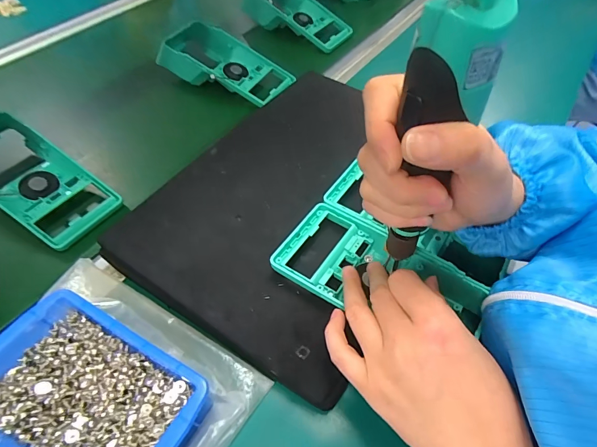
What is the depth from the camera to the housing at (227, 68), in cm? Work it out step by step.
Edge pixels: (169, 36), (272, 100)
Actual size across the view ≈ 17.1 cm
Size in pixels = √((272 − 169)² + (100 − 36)²) = 121 px
Focal length ≈ 350 px
Distance = focal length × actual size ÷ size in pixels = 350 × 17.1 ÷ 121 = 49.5 cm
